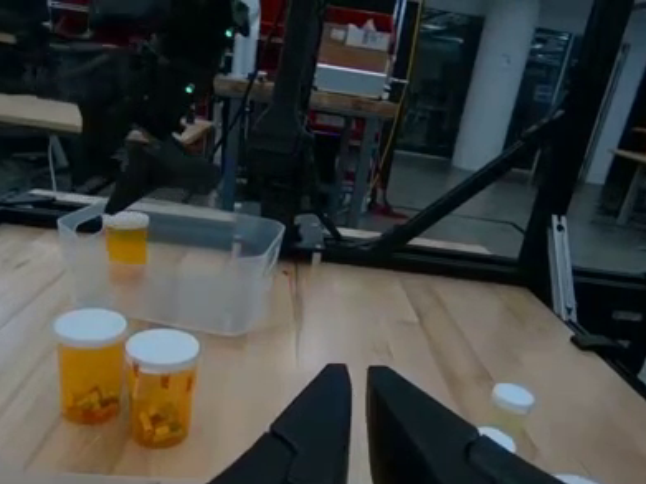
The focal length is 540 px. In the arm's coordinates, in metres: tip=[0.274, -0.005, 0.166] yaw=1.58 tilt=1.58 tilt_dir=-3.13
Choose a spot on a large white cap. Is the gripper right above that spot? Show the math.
Large white cap: at (514, 397)
Where the gripper would land: below the picture
Offset right in the picture ≈ 0.138 m
Offset up in the picture ≈ 0.220 m
Picture right, in the arm's axes = (cos(yaw), sin(yaw)) = (cos(1.58), sin(1.58)) = (-0.009, 1.000)
Picture up, in the arm's axes = (-sin(yaw), cos(yaw)) = (-1.000, -0.009)
Move = offset right × picture right + offset up × picture up = 0.138 × (-0.009, 1.000) + 0.220 × (-1.000, -0.009) = (-0.221, 0.136) m
New position = tip + move = (0.274, -0.005) + (-0.221, 0.136) = (0.053, 0.131) m
Distance to move = √((-0.221)² + 0.136²) = 0.259 m
Lined up (within 0.02 m)? 0.259 ≥ 0.02, so no
